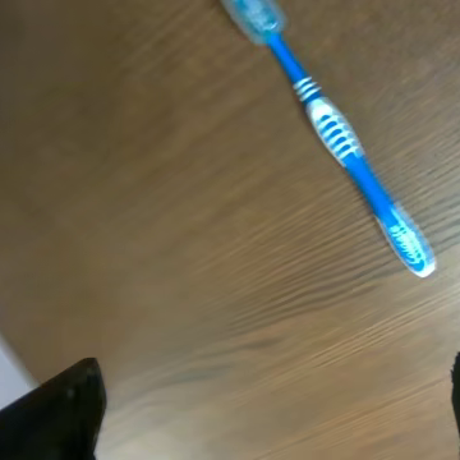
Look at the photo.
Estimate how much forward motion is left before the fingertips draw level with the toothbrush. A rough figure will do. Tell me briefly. Estimated 0.17 m.
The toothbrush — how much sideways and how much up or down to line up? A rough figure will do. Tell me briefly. Roughly 0.01 m left and 0.08 m up.
